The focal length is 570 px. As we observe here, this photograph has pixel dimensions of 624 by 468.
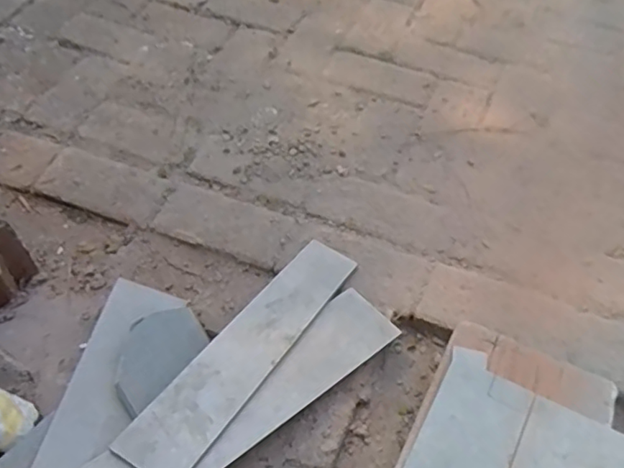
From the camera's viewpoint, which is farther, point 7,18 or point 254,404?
point 7,18

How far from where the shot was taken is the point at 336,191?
94.5cm

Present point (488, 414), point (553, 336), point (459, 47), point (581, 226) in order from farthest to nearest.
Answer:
point (459, 47) → point (581, 226) → point (553, 336) → point (488, 414)

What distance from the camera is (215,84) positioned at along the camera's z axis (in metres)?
1.119

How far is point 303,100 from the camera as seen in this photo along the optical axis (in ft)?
3.563

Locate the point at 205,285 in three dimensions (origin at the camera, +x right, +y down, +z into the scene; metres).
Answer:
(-0.159, 0.078, 0.856)

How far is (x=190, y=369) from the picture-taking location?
0.698 m

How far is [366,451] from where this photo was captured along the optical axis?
2.317ft

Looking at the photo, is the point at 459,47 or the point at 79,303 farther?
the point at 459,47

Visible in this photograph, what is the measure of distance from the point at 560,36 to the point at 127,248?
3.193ft

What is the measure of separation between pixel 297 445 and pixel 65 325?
38.0 cm

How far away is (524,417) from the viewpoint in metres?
0.620

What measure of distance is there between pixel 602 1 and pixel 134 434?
131.2 centimetres

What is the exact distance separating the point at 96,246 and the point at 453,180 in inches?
23.11

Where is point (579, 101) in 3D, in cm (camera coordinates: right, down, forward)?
(50.4, -24.7, 110.4)

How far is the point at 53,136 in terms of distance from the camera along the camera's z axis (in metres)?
1.048

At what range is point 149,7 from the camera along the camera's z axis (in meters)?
1.281

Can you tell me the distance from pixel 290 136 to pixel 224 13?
419mm

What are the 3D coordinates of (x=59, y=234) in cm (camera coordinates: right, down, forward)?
(-40.8, 0.3, 92.8)

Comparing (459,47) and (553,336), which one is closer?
(553,336)

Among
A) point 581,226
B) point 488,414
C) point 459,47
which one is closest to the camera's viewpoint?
point 488,414

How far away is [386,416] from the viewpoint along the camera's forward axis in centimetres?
73.8

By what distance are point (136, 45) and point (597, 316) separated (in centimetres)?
99.0
